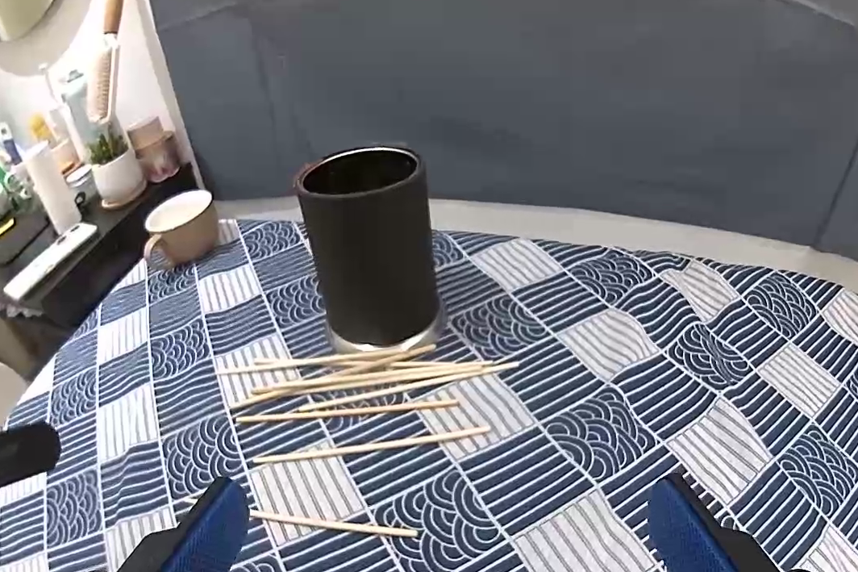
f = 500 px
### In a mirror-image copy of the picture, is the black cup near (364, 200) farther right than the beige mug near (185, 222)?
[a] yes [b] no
[b]

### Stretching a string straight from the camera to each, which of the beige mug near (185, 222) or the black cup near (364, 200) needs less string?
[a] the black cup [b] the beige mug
[a]

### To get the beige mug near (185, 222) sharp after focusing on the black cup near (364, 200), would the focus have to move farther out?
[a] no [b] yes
[b]

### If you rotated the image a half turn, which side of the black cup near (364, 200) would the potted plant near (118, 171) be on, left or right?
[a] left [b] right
[b]

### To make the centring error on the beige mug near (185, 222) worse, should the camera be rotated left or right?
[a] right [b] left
[a]

